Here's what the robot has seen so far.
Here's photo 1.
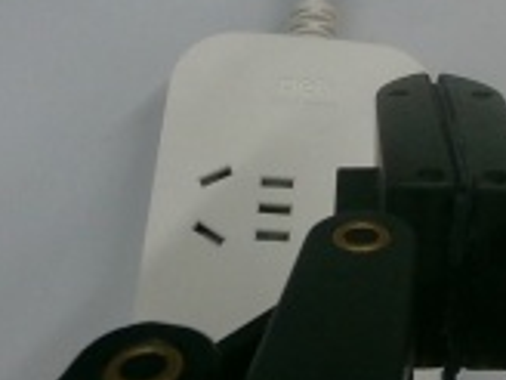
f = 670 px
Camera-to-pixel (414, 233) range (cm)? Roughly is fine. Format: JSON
{"value_cm": 8}
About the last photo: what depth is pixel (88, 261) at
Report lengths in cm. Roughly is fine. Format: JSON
{"value_cm": 19}
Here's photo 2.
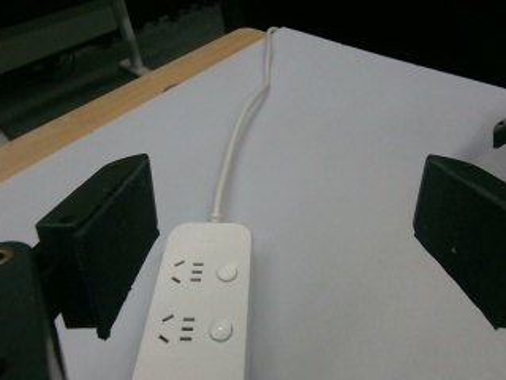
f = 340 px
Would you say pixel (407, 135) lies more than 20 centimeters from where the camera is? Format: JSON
{"value": true}
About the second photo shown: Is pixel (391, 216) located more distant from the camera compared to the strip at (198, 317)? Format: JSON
{"value": true}
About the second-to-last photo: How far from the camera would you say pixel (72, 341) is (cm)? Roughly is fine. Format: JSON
{"value_cm": 18}
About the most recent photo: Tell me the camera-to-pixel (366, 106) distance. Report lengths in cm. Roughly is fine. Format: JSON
{"value_cm": 44}
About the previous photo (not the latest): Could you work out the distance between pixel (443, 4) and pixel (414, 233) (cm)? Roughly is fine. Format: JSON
{"value_cm": 15}
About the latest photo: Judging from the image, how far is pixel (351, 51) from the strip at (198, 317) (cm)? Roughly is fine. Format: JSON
{"value_cm": 49}
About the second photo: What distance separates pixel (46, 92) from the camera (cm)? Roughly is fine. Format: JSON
{"value_cm": 169}
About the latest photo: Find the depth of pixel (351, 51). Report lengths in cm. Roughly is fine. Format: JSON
{"value_cm": 55}
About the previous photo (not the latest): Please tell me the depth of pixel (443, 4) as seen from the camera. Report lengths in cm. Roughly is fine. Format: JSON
{"value_cm": 21}
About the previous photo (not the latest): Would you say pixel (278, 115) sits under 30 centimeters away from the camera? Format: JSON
{"value": true}
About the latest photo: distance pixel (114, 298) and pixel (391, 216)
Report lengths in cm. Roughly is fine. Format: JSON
{"value_cm": 29}
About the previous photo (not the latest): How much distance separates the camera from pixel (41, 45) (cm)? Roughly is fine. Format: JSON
{"value_cm": 21}
